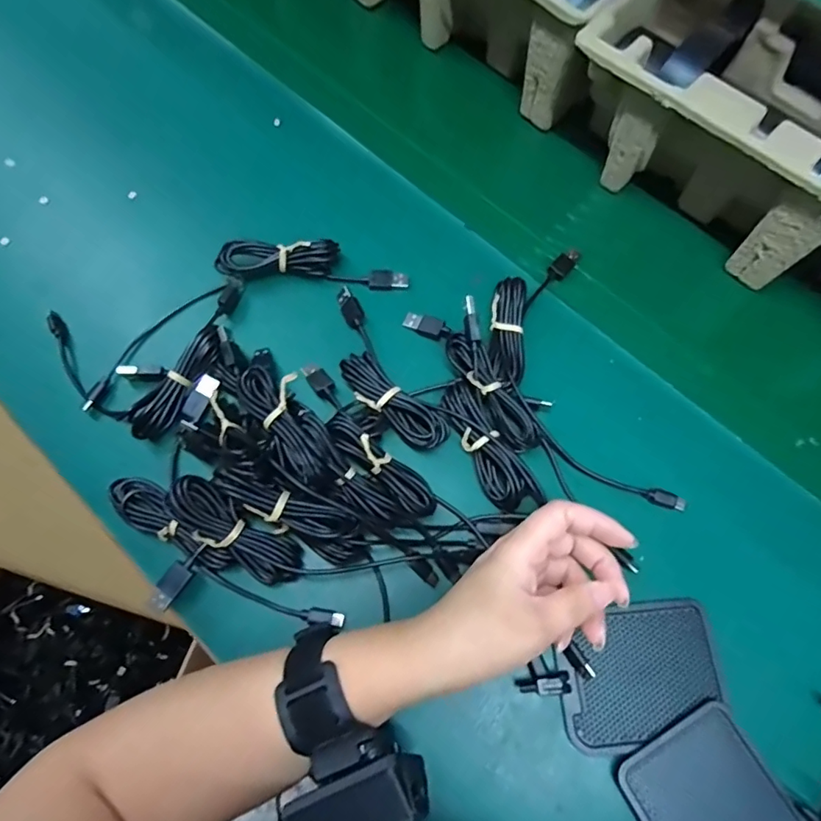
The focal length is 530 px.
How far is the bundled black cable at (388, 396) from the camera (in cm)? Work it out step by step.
Opposite edges: (338, 296), (445, 441)
True span: about 12.8 cm
Apparent span = sqrt((445 - 338)^2 + (441 - 296)^2) = 180 px
Distance from the camera = focal length * true span / apparent span = 530 * 12.8 / 180 = 37.7 cm
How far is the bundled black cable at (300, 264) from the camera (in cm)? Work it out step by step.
Opposite edges: (214, 262), (407, 276)
True span: about 14.8 cm
Apparent span = sqrt((407 - 214)^2 + (276 - 262)^2) = 194 px
Distance from the camera = focal length * true span / apparent span = 530 * 14.8 / 194 = 40.4 cm
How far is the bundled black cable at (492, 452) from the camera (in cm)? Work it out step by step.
Opposite edges: (455, 381), (539, 506)
True span: about 10.3 cm
Apparent span = sqrt((539 - 455)^2 + (506 - 381)^2) = 151 px
Distance from the camera = focal length * true span / apparent span = 530 * 10.3 / 151 = 36.2 cm
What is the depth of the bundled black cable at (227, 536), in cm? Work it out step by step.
Opposite edges: (170, 487), (297, 577)
True span: about 9.7 cm
Apparent span = sqrt((297 - 170)^2 + (577 - 487)^2) = 156 px
Distance from the camera = focal length * true span / apparent span = 530 * 9.7 / 156 = 33.0 cm
